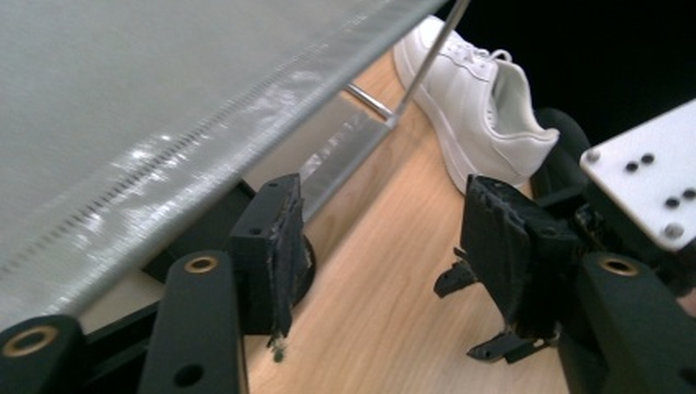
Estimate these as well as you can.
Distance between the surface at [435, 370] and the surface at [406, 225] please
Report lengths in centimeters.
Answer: 13.7
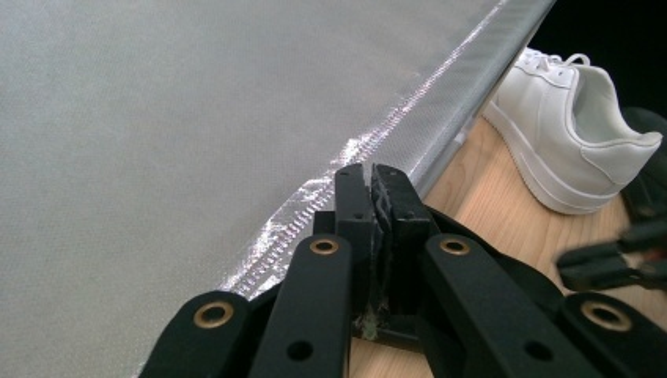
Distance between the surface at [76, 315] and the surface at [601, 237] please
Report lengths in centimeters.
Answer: 44.7
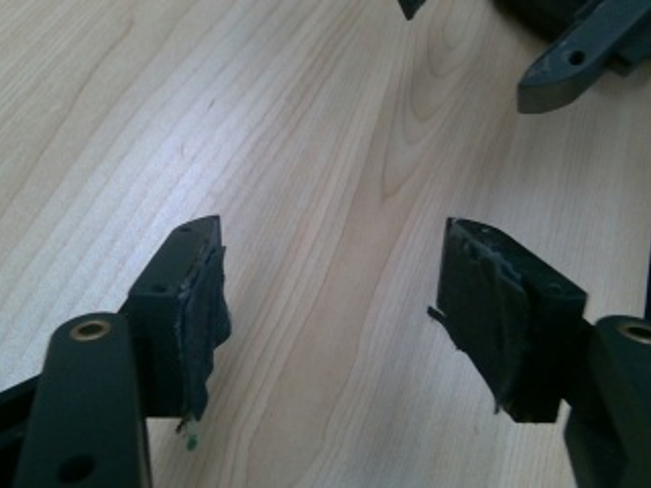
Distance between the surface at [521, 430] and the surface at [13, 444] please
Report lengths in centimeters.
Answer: 16.6
